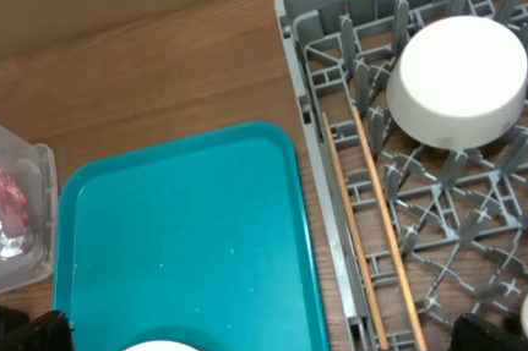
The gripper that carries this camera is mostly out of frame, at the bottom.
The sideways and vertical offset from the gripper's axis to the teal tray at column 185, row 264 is 3 in left and 7 in down.
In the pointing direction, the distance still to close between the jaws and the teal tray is 12 in.
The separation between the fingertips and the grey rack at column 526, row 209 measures 14 in.
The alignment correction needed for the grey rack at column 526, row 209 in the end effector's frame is 9 in right and 4 in down.
